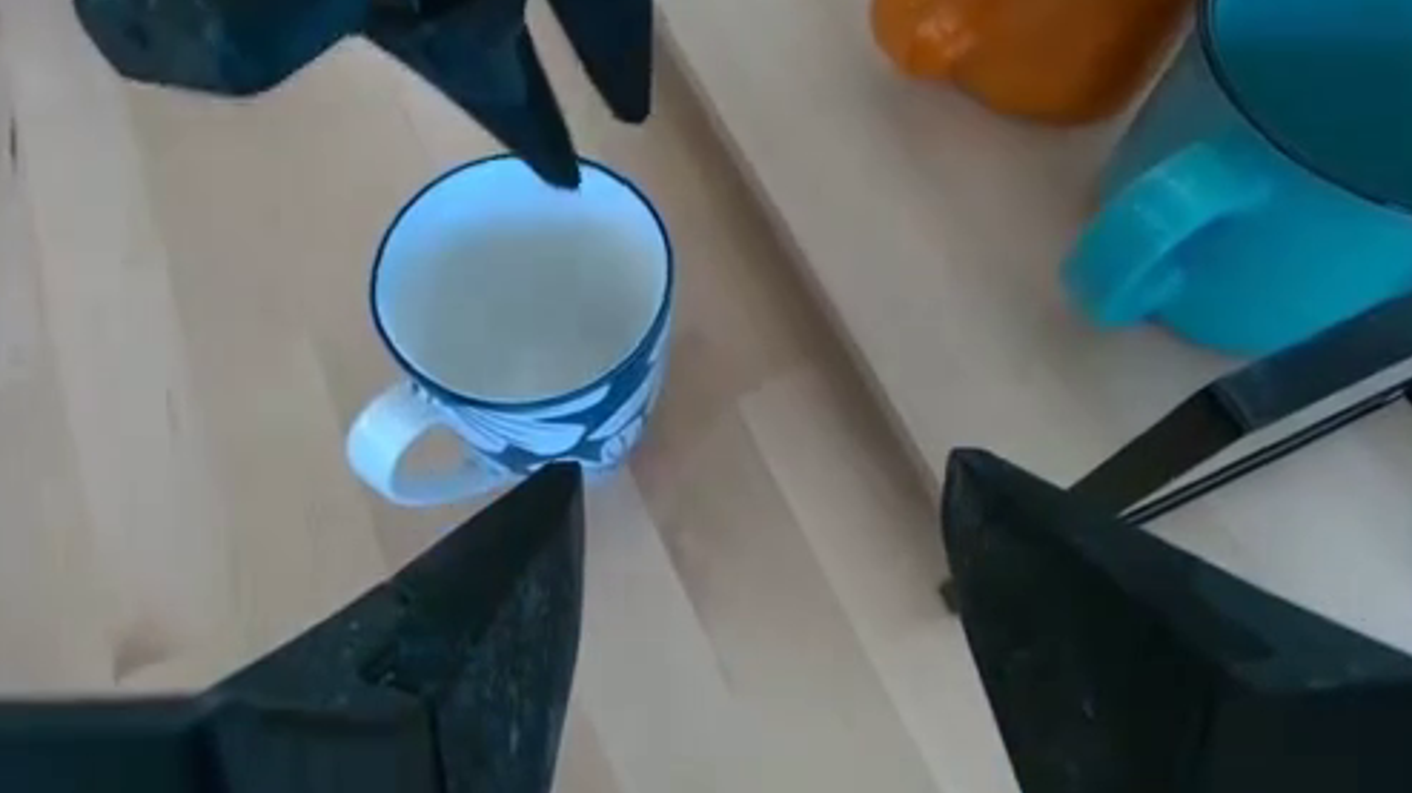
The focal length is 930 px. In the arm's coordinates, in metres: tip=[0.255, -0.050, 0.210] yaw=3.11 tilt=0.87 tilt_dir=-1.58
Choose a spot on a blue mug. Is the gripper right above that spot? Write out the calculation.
Blue mug: pixel (1353, 144)
Where the gripper would land: (720, 750)
Error right in the image ~ 0.216 m
Error up in the image ~ 0.178 m
Image right, in the arm's axes = (cos(yaw), sin(yaw)) = (cos(3.11), sin(3.11)) = (-1.000, 0.032)
Image up, in the arm's axes = (-sin(yaw), cos(yaw)) = (-0.032, -1.000)
Move = error right * image right + error up * image up = 0.216 * (-1.000, 0.032) + 0.178 * (-0.032, -1.000) = (-0.222, -0.171) m
Target = tip + move = (0.255, -0.050) + (-0.222, -0.171) = (0.033, -0.221) m
Distance to move = sqrt((-0.222)**2 + (-0.171)**2) = 0.280 m
Lined up (within 0.02 m)? 0.280 >= 0.02, so no
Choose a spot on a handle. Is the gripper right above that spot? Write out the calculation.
Handle: pixel (1201, 187)
Where the gripper would land: (720, 750)
Error right in the image ~ 0.136 m
Error up in the image ~ 0.131 m
Image right, in the arm's axes = (cos(yaw), sin(yaw)) = (cos(3.11), sin(3.11)) = (-1.000, 0.032)
Image up, in the arm's axes = (-sin(yaw), cos(yaw)) = (-0.032, -1.000)
Move = error right * image right + error up * image up = 0.136 * (-1.000, 0.032) + 0.131 * (-0.032, -1.000) = (-0.140, -0.127) m
Target = tip + move = (0.255, -0.050) + (-0.140, -0.127) = (0.115, -0.177) m
Distance to move = sqrt((-0.140)**2 + (-0.127)**2) = 0.189 m
Lined up (within 0.02 m)? 0.189 >= 0.02, so no
